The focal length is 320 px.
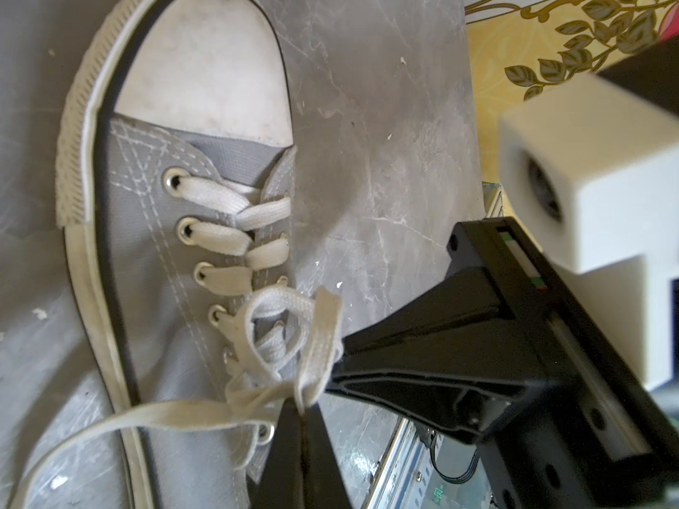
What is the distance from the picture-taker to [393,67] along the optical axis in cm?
27.3

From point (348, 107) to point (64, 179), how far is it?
0.609ft

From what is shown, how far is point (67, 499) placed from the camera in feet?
0.364

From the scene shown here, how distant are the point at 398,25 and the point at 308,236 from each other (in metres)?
0.198

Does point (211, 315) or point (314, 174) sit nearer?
point (211, 315)

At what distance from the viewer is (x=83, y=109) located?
0.082 metres

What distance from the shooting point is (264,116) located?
4.45 inches

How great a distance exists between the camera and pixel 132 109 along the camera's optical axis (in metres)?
0.085

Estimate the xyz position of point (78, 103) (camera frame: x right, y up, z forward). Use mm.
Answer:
(-77, 42, 82)

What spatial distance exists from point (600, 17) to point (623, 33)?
0.031 metres

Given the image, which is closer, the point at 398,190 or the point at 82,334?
the point at 82,334

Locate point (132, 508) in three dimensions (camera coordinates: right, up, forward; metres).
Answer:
(-0.087, -0.100, 0.128)

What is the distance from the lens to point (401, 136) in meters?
0.297

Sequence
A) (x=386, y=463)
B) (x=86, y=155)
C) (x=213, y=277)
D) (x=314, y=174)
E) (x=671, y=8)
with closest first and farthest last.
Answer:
(x=86, y=155)
(x=213, y=277)
(x=314, y=174)
(x=386, y=463)
(x=671, y=8)

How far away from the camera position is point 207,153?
101 millimetres

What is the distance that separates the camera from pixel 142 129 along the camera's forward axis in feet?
0.285

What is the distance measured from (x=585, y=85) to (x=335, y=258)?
0.170m
